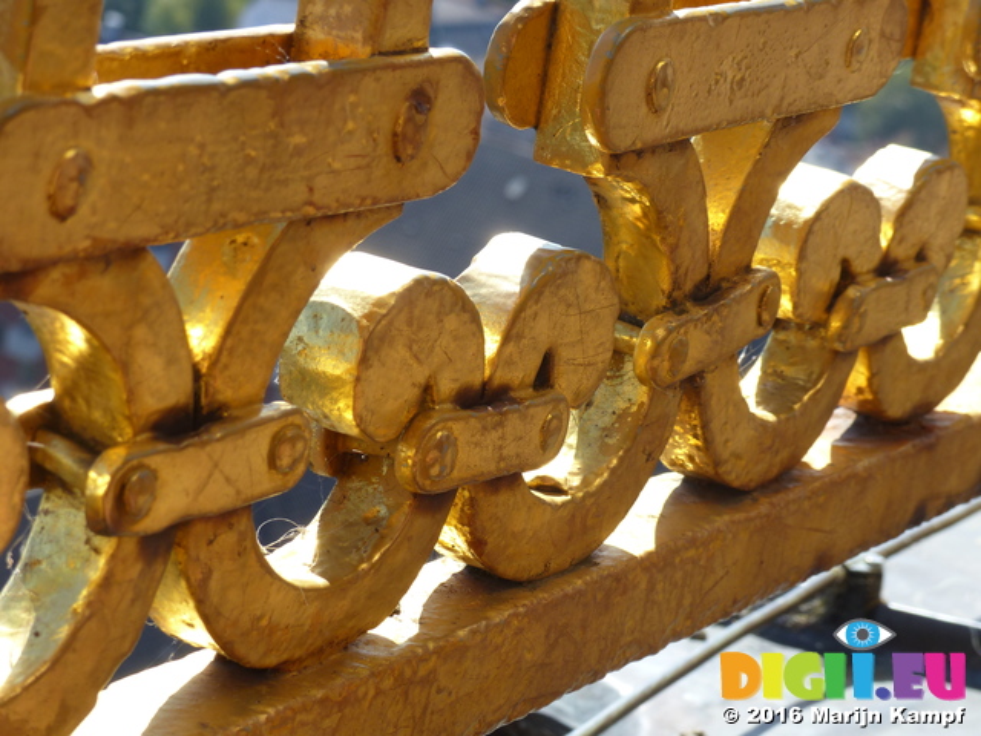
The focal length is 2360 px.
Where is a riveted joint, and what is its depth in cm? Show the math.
Location: (187, 469)
Edge pixels: (74, 485), (310, 445)
Size in pixels = √((310 - 74)² + (485 - 445)²) = 239 px
True size ≈ 6.3 cm
Distance = focal length × true size / size in pixels = 2360 × 6.3 / 239 = 62.2 cm
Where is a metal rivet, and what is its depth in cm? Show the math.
Location: (413, 124)
Edge pixels: (400, 163), (423, 85)
Size in pixels = √((423 - 400)² + (163 - 85)²) = 81 px
True size ≈ 2.2 cm
Distance = focal length × true size / size in pixels = 2360 × 2.2 / 81 = 64.1 cm
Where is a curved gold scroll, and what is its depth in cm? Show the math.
Location: (230, 540)
Edge pixels: (261, 230), (295, 663)
Size in pixels = √((295 - 261)² + (663 - 230)²) = 434 px
True size ≈ 12.0 cm
Distance = focal length × true size / size in pixels = 2360 × 12.0 / 434 = 65.3 cm
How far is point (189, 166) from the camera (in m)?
0.600
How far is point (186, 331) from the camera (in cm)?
63.6
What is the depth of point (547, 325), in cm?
73.1
